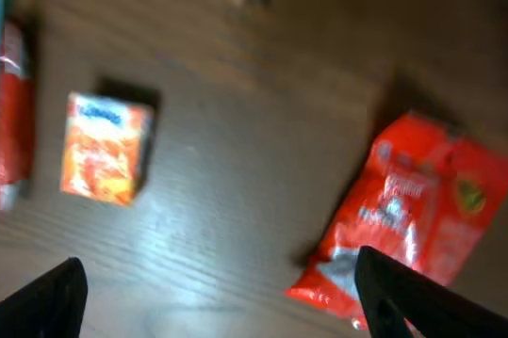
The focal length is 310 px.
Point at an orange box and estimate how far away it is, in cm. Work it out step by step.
Pixel: (106, 148)
Edge pixels: (94, 199), (114, 98)
Size in pixels = √((114 - 94)² + (199 - 98)²) = 103 px
Real size ≈ 7.4 cm
Distance = focal length · real size / size in pixels = 310 · 7.4 / 103 = 22.3 cm
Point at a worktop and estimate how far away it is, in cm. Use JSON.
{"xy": [235, 160], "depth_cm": 23.3}
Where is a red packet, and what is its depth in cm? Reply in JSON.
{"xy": [400, 216], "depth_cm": 19.7}
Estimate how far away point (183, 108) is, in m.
0.227
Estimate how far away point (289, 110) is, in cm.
22.1
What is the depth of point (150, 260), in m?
0.261
